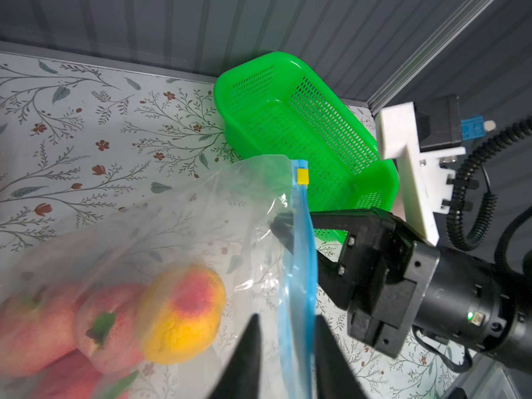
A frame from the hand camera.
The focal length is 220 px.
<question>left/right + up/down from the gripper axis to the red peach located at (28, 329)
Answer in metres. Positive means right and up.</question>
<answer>(-0.230, -0.096)</answer>
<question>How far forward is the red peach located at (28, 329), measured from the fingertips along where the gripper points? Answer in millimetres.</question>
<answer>65</answer>
